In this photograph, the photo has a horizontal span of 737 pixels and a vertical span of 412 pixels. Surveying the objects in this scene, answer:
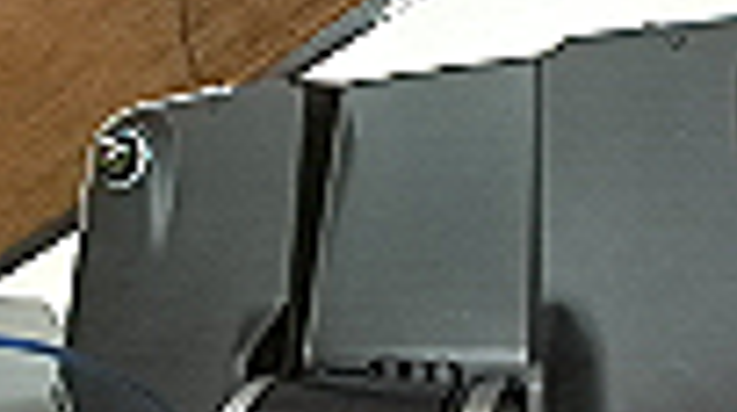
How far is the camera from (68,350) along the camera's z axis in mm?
477

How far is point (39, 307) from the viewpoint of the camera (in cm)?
94.3

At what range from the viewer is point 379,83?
533mm

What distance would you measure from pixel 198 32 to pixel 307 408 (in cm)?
66.8

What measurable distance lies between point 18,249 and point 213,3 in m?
0.448

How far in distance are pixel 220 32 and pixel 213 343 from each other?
505 mm

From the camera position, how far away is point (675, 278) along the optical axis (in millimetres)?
370

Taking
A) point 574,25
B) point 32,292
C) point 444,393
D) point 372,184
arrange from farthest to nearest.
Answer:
point 32,292
point 574,25
point 372,184
point 444,393

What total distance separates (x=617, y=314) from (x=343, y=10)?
1.818 ft

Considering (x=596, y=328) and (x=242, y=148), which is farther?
(x=242, y=148)

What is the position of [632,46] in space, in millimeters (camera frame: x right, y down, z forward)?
(173, -104, 416)

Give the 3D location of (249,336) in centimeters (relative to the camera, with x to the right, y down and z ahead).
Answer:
(-8.7, 9.7, 49.2)

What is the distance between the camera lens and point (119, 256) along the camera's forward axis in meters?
0.571

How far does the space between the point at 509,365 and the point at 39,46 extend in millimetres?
897

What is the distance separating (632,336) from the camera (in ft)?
1.211

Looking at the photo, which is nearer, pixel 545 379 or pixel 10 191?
pixel 545 379

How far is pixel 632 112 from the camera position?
40.8cm

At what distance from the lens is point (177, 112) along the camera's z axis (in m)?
0.584

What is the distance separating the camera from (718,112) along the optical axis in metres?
0.383

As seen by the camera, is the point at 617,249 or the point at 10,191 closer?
the point at 617,249

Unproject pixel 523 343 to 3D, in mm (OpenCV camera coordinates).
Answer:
(102, 90, 414)

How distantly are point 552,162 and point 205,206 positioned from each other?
28.4cm

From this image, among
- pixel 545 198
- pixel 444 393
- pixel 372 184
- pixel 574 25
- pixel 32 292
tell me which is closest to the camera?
pixel 444 393
